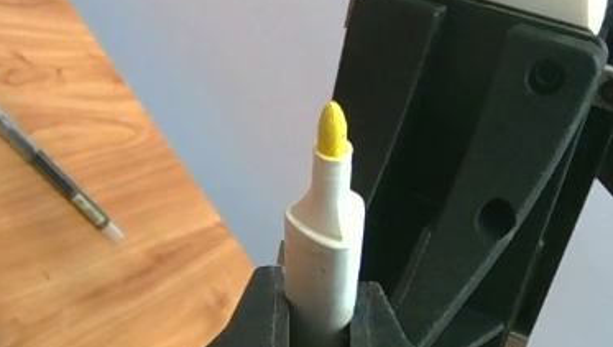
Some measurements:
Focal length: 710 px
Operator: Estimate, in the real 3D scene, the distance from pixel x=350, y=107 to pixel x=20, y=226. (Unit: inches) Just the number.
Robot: 12.2
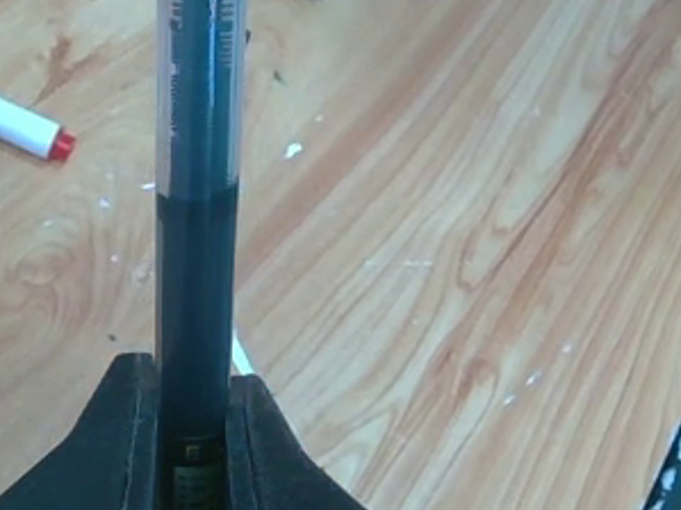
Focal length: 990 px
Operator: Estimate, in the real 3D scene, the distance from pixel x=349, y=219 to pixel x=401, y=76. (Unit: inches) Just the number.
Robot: 2.3
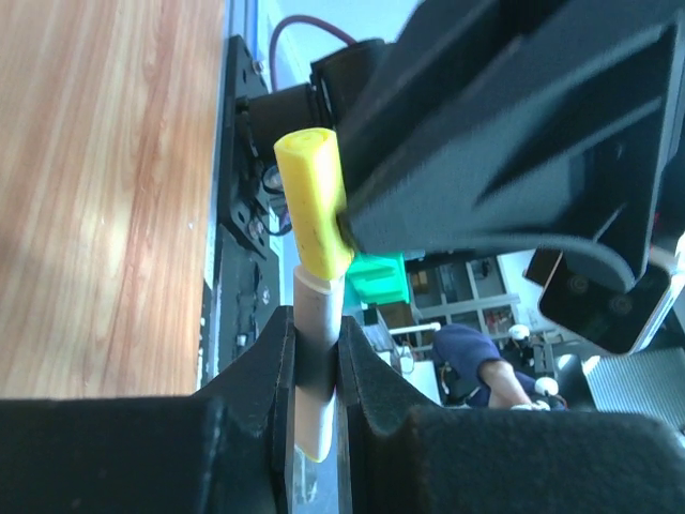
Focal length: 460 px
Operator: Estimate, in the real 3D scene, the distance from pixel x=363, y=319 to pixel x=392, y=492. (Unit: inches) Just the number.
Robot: 28.3
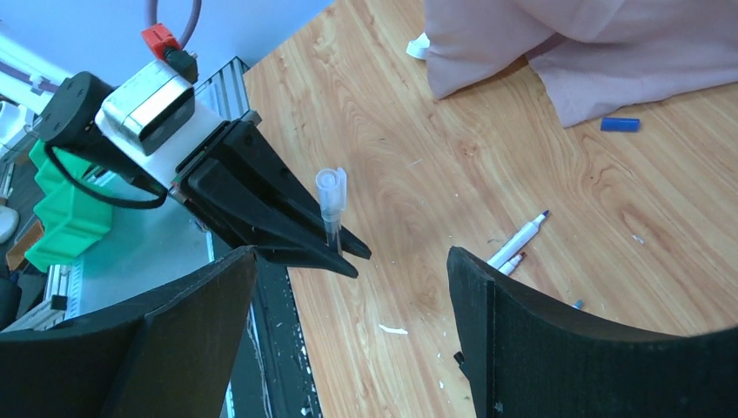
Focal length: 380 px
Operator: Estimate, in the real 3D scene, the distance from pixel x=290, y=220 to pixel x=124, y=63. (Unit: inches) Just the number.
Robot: 25.2
